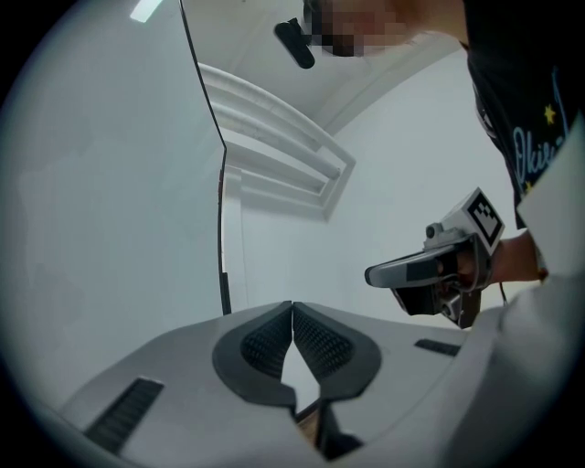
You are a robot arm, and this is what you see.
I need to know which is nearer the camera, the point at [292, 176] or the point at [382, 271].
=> the point at [382, 271]
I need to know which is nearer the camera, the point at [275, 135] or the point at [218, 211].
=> the point at [218, 211]
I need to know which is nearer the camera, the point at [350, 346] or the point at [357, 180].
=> the point at [350, 346]
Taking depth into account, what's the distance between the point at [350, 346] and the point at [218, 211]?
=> 50.6 centimetres
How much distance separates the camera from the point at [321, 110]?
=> 162.8 centimetres
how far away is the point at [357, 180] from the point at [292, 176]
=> 63.0 centimetres
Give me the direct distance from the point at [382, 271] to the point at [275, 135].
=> 102.9 centimetres
